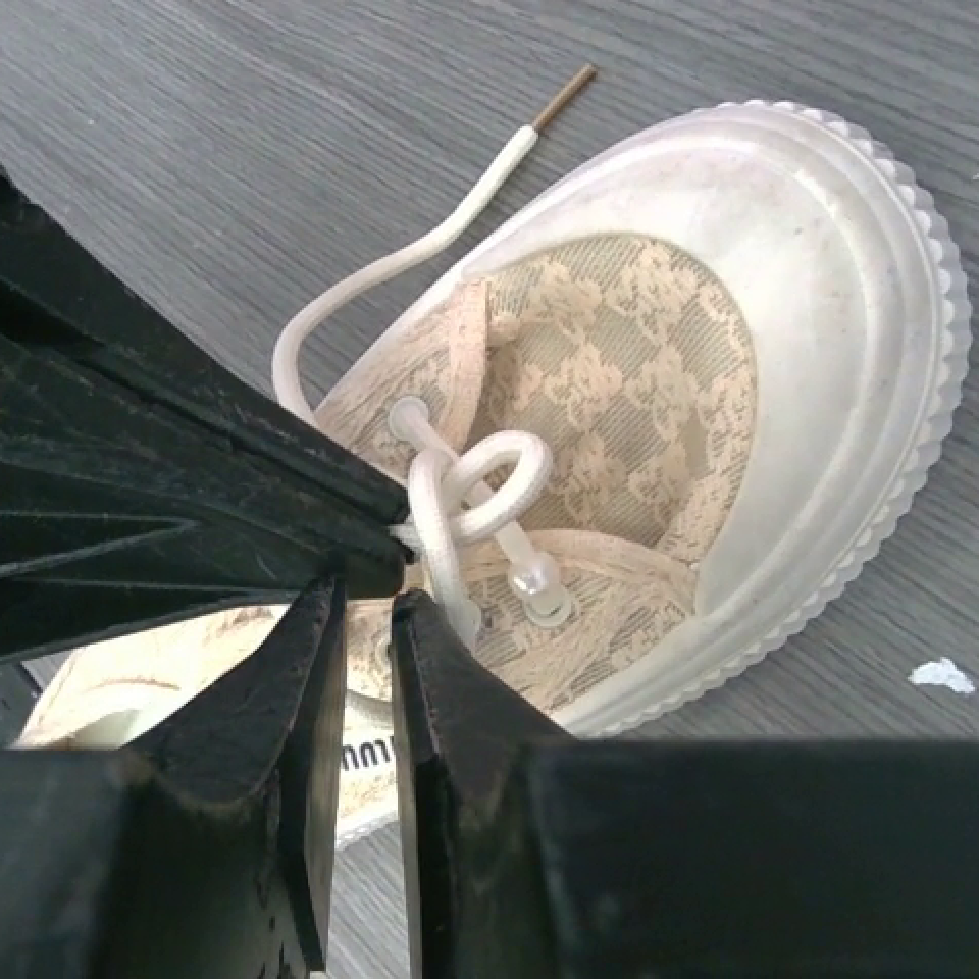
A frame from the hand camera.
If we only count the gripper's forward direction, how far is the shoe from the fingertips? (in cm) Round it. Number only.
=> 3
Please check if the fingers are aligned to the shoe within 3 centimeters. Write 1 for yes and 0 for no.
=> 0
